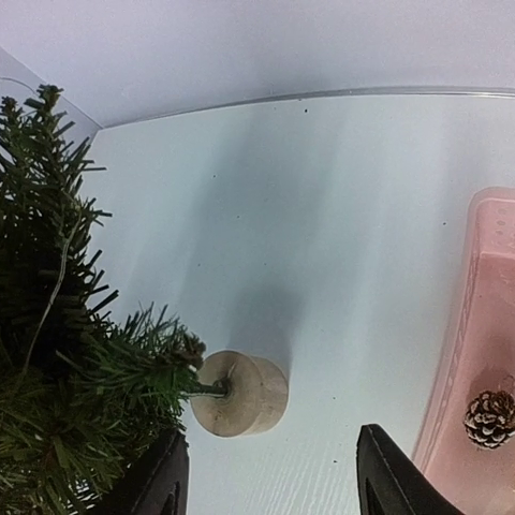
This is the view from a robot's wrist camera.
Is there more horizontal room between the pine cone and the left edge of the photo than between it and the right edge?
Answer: yes
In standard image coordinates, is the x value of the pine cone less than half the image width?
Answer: no
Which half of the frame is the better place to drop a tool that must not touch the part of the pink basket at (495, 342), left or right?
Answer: left
